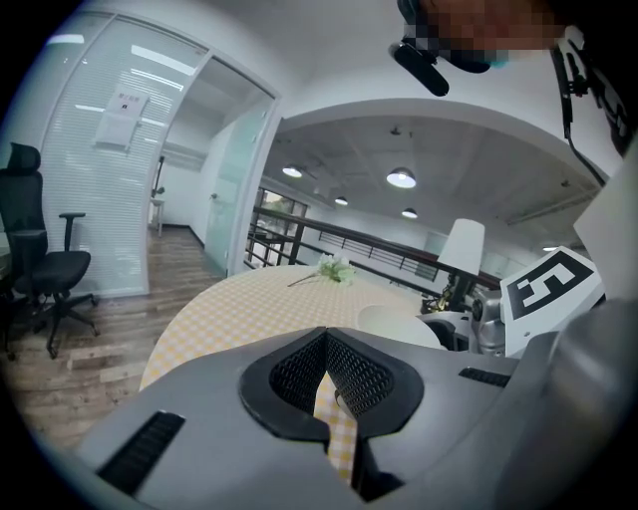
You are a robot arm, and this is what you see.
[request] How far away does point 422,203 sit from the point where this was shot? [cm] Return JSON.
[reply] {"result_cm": 457.7}
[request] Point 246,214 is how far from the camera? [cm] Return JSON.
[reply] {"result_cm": 151.3}
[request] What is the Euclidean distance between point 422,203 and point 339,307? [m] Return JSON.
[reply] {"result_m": 5.721}
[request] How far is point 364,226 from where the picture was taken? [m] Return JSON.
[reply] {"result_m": 5.823}
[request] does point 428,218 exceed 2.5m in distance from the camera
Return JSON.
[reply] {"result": true}
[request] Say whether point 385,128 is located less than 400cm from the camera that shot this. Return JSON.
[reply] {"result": true}
